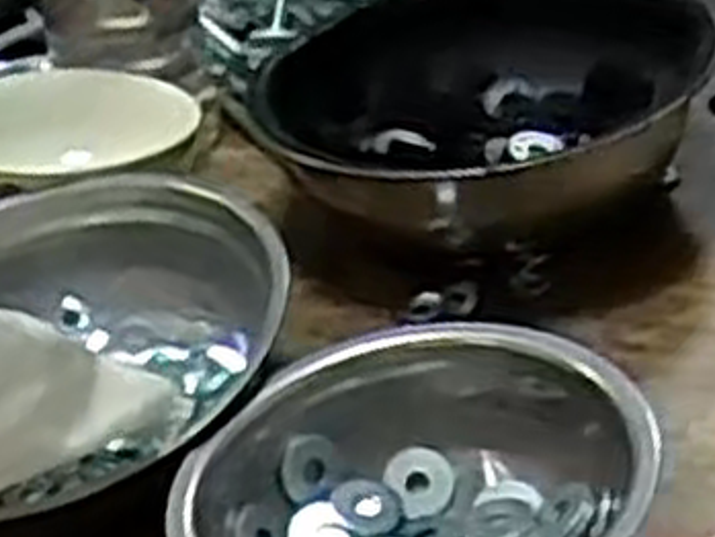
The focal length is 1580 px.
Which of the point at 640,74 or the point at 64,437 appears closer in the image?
the point at 64,437

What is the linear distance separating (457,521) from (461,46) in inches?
15.11

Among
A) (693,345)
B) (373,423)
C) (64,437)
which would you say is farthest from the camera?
(693,345)

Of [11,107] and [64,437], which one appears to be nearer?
[64,437]

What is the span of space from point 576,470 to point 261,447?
0.125 meters

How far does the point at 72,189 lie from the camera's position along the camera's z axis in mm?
769

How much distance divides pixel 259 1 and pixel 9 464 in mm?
549

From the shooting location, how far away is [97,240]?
770 millimetres

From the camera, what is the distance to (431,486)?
0.642m

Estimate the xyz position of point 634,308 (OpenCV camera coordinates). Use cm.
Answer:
(13.2, 1.9, 74.9)

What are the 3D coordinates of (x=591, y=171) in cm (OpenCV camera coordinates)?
(11.7, -4.9, 78.9)

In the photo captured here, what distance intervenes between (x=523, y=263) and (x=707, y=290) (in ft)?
0.303

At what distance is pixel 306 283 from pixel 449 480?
18.5 cm

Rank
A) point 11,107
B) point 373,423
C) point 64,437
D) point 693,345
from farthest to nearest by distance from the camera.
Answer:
1. point 11,107
2. point 693,345
3. point 373,423
4. point 64,437

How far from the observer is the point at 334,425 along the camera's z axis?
0.642 metres

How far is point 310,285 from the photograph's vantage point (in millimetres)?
799

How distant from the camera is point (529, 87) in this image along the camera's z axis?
0.941 m

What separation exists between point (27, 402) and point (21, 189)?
0.248m

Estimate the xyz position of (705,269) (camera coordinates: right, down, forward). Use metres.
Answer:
(0.172, 0.001, 0.778)

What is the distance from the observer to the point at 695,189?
84.0 cm

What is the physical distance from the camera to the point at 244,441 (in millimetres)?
614

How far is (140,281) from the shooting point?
30.26 inches

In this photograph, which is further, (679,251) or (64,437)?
(679,251)
